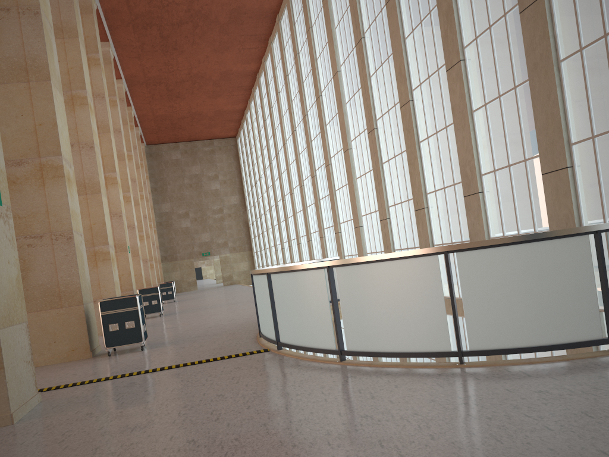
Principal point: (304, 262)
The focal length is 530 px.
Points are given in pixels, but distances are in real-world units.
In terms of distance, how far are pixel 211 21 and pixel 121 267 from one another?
54.8ft

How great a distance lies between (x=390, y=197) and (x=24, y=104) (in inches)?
489

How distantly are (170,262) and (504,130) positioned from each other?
52475 millimetres

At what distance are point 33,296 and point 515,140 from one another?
13.0 meters

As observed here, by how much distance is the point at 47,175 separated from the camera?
14.3 meters

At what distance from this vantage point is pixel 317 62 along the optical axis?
87.6 ft

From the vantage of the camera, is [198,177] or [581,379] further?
[198,177]

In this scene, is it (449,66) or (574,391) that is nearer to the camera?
(574,391)

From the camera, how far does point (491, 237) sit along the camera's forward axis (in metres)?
13.8

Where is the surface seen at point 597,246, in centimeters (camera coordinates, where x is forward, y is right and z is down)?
(719, 401, -22)

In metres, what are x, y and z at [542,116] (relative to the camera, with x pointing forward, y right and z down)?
(11.09, 5.02, -3.09)

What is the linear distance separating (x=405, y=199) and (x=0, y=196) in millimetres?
13154

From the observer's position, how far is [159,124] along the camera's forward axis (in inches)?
2085

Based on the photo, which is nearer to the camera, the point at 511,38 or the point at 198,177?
the point at 511,38

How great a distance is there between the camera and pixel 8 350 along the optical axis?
8.28 m

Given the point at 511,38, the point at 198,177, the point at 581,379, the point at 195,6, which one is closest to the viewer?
the point at 581,379

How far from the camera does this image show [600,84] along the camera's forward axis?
9.70m

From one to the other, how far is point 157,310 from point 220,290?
23.2m

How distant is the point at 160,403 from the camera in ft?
26.3

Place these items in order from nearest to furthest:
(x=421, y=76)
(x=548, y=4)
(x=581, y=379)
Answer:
(x=581, y=379)
(x=548, y=4)
(x=421, y=76)

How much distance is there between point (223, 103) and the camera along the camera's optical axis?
49.4 m

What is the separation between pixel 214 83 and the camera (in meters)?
43.8

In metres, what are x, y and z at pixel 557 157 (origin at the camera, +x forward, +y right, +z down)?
(10.83, 5.21, -2.17)
